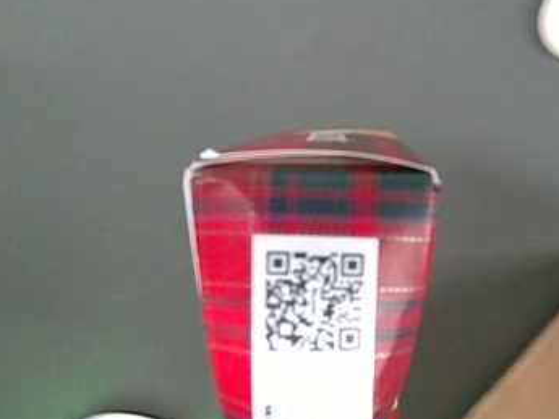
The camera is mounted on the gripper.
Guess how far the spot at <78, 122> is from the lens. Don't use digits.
sixty-one centimetres
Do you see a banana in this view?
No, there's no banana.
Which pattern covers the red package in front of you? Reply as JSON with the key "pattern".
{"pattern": "plaid"}
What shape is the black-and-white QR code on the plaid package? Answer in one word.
Square
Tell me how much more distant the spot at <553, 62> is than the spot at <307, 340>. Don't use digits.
forty-one centimetres
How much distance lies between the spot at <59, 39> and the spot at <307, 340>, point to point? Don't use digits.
fifty-five centimetres
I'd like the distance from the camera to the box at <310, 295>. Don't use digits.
ten centimetres
